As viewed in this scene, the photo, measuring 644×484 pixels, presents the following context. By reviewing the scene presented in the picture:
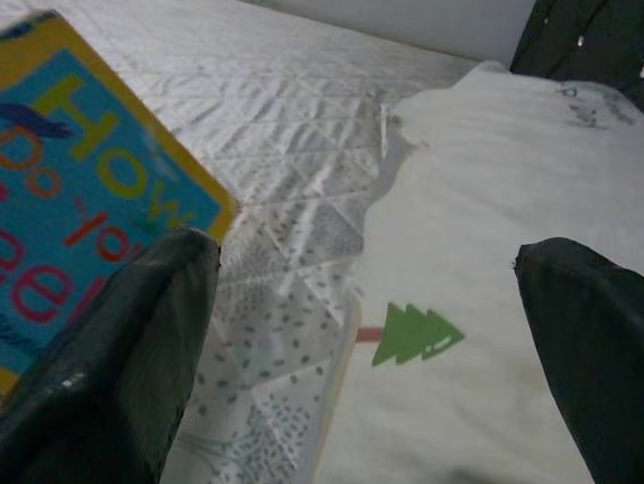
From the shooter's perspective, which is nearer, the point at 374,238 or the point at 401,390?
the point at 401,390

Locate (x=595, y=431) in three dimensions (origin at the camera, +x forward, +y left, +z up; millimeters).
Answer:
(76, -46, -32)

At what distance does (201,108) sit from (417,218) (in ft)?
1.493

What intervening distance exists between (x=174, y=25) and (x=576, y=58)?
0.805 metres

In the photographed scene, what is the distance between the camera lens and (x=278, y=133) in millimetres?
641

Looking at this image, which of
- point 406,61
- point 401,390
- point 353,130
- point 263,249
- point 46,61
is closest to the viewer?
point 401,390

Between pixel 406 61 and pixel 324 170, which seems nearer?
pixel 324 170

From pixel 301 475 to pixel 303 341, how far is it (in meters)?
0.114

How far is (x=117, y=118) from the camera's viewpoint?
28.2 centimetres

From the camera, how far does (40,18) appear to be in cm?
25.8

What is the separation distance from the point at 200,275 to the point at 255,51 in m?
0.944

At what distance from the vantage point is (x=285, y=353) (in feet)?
1.116

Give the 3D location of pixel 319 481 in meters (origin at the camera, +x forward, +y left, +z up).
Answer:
(0.218, 0.001, -0.113)

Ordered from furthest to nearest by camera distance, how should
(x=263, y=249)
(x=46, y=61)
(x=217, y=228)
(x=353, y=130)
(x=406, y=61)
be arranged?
(x=406, y=61) > (x=353, y=130) > (x=263, y=249) > (x=217, y=228) > (x=46, y=61)

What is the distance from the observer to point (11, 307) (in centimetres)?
20.8

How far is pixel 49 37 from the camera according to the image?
0.259 meters

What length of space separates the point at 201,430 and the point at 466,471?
0.543ft

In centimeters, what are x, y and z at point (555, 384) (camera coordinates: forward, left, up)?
(8.8, -4.5, -2.8)

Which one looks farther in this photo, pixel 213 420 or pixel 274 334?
pixel 274 334

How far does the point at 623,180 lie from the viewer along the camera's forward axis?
291 mm

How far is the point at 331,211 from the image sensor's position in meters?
0.509

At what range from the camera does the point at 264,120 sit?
0.666 metres

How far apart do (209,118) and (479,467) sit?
0.568m
